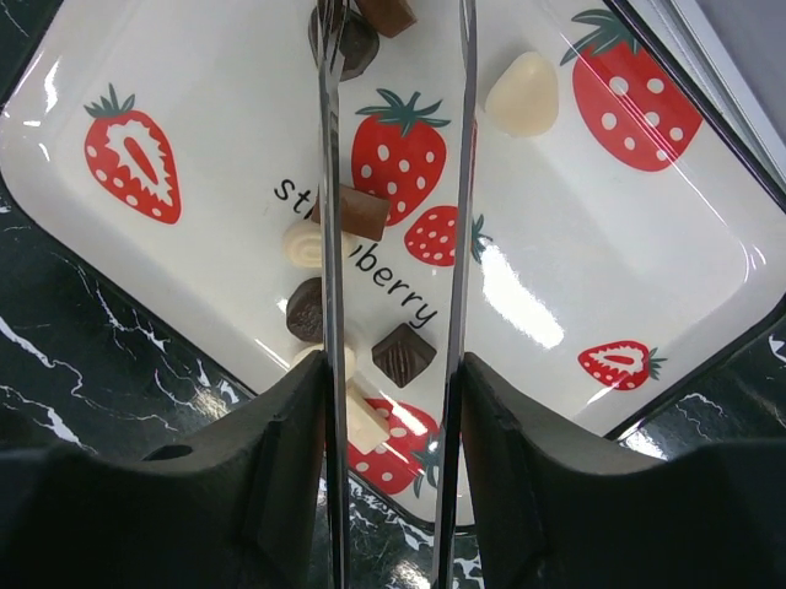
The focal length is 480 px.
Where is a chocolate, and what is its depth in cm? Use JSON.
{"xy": [402, 355], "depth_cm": 26.2}
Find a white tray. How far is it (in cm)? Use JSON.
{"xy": [607, 252], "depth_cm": 24.6}
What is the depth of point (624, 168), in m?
0.231
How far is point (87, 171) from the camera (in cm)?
24.7
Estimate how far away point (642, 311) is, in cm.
25.5
